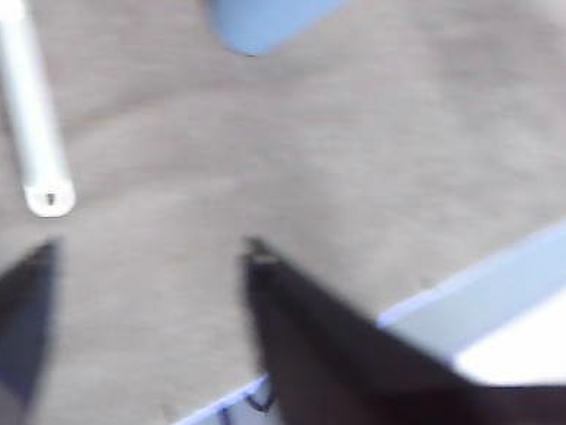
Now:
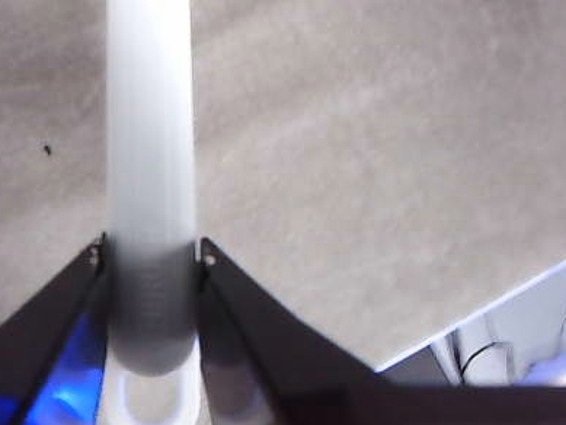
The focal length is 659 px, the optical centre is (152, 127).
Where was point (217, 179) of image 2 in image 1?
[104, 228]
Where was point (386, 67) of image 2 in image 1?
[232, 160]
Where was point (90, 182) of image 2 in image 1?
[0, 216]
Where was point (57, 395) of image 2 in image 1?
on the gripper
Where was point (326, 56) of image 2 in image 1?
[191, 144]
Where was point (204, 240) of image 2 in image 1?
on the gripper
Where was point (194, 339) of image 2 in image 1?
moved
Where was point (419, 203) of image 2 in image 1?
hidden
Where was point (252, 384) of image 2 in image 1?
on the gripper
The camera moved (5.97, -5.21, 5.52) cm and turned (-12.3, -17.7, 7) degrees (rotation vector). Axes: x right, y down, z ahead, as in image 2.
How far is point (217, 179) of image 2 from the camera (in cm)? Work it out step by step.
Match in image 1: (104, 228)
Lens distortion: small
With the camera's turn undone = (104, 228) rotated by (12.3, 17.7, -7) degrees = (315, 78)
Disparity in y = 78 - 179 = -101 px
Pixels from centre = 78 - 127 = -49 px
Depth = (focal length × move down - pixels from centre × move ahead) / disparity = (659 × (-5.21) - (-49) × 5.52) / (-101) = (-3433.39 - (-270.48)) / (-101) = -3162.91 / (-101) = 31.3 cm
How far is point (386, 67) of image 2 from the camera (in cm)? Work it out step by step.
Match in image 1: (232, 160)
Lens distortion: small
With the camera's turn undone = (232, 160) rotated by (12.3, 17.7, -7) degrees = (452, -12)
Disparity in y = -12 - 67 = -79 px
Pixels from centre = -12 - 127 = -139 px
Depth = (focal length × move down - pixels from centre × move ahead) / disparity = (659 × (-5.21) - (-139) × 5.52) / (-79) = (-3433.39 - (-767.28)) / (-79) = -2666.11 / (-79) = 33.7 cm
